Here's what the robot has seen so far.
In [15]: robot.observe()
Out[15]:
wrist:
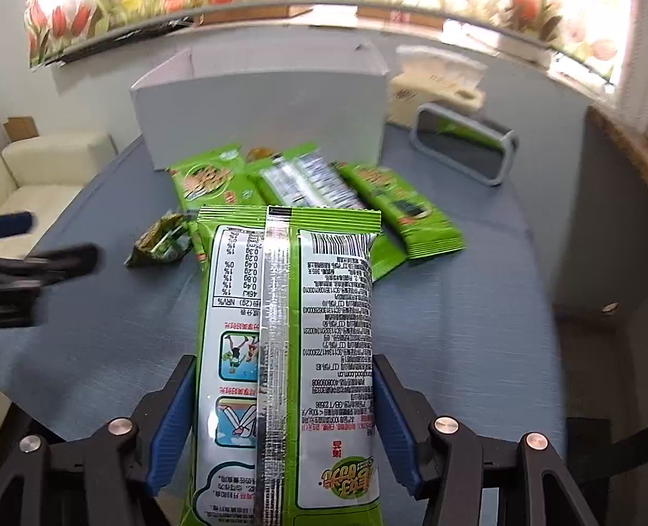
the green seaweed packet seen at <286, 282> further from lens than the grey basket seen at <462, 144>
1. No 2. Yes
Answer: 1
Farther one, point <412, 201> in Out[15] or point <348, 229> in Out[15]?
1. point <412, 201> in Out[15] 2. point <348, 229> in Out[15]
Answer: 1
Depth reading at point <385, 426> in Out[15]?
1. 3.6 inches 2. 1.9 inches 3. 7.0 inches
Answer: 1
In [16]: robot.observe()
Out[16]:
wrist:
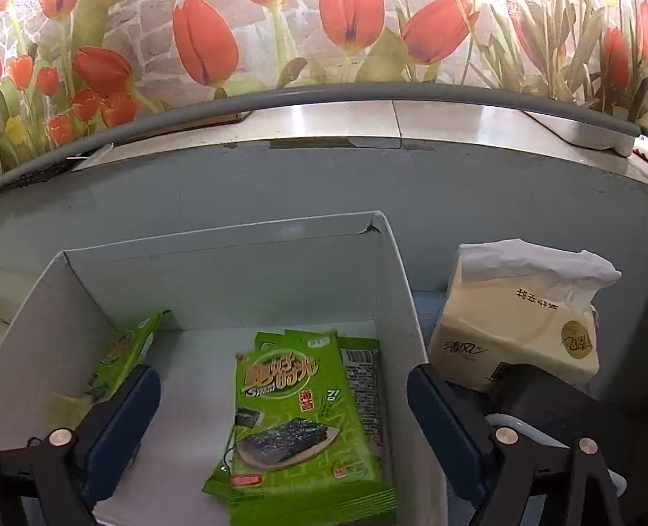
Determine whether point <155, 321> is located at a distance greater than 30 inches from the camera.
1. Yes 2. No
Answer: 2
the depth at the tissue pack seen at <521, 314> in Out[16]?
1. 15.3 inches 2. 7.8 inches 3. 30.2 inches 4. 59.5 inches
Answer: 2
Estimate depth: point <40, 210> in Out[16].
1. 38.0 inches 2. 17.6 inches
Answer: 2
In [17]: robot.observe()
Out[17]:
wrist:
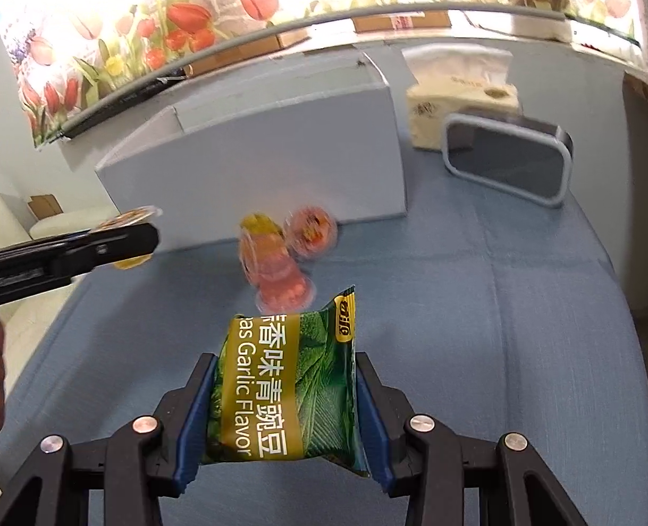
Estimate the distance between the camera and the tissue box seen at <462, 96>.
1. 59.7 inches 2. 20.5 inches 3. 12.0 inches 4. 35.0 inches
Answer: 3
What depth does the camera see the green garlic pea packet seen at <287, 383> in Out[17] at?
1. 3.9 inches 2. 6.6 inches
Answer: 1
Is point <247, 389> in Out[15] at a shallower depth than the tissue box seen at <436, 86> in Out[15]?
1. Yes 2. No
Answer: 1
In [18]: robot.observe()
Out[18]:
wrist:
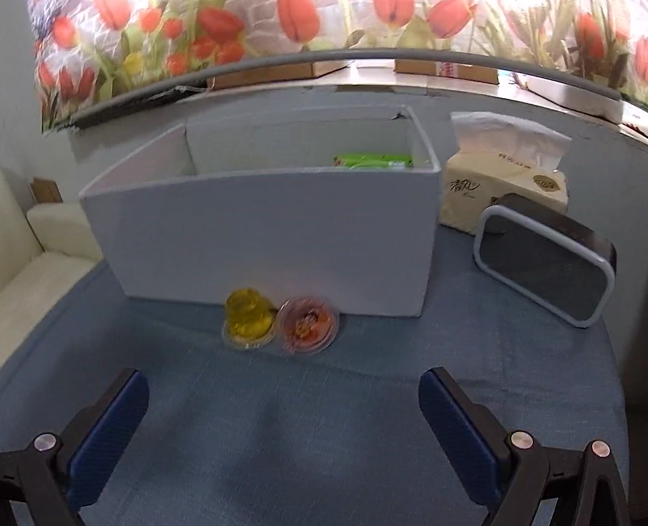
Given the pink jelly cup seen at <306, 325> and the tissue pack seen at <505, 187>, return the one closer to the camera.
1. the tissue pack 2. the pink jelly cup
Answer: 2
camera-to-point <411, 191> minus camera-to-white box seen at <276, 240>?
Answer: -1.4 inches.
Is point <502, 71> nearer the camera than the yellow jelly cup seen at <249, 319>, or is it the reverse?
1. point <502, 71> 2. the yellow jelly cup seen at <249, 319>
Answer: 2
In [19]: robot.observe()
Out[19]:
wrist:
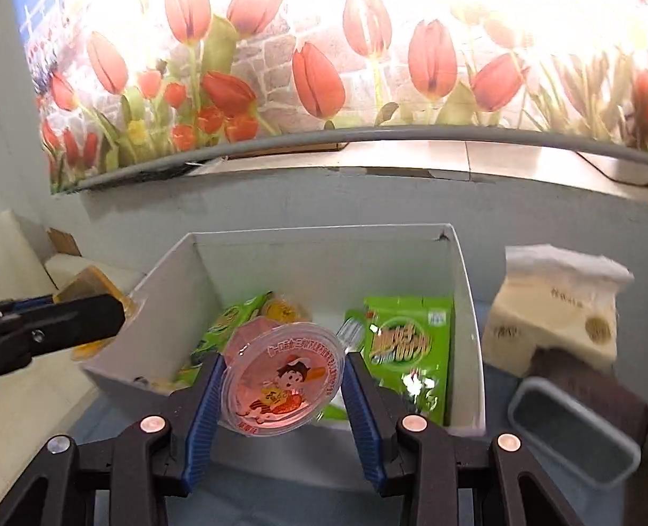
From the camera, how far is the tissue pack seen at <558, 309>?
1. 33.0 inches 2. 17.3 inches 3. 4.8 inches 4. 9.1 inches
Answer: 4
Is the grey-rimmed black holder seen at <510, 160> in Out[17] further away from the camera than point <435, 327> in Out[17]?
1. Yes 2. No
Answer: 1
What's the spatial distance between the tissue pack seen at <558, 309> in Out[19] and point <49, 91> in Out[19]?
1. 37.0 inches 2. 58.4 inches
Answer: 1
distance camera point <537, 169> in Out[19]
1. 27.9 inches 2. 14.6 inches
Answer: 2
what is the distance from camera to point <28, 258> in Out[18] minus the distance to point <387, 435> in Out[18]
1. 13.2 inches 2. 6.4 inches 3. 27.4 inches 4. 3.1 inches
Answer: 3
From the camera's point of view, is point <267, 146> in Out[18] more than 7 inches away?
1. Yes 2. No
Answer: 1
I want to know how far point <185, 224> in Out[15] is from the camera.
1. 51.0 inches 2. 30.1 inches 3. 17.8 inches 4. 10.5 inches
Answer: 4
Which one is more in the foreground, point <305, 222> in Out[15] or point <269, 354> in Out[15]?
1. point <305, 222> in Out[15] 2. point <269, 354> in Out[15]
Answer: 2
